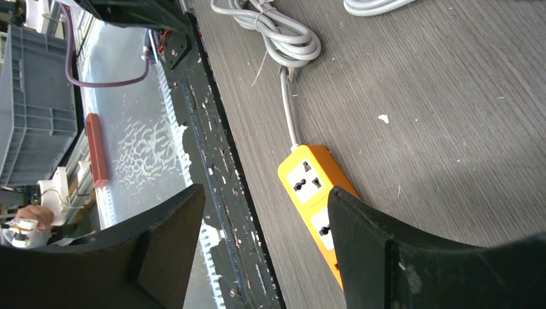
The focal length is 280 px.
### what is distance of point (x=253, y=109) to the camera
Tell me briefly.
36.2 cm from the camera.

### Say the depth of point (x=140, y=120). Tell me briefly.
It's about 58.7 cm away.

### In this image, which is closer: point (x=243, y=154) or point (x=444, y=136)? Tell me briefly.
Point (x=444, y=136) is nearer the lens.

### Pick the nearer of point (x=111, y=74) and point (x=112, y=280). Tell me briefly.
That's point (x=112, y=280).

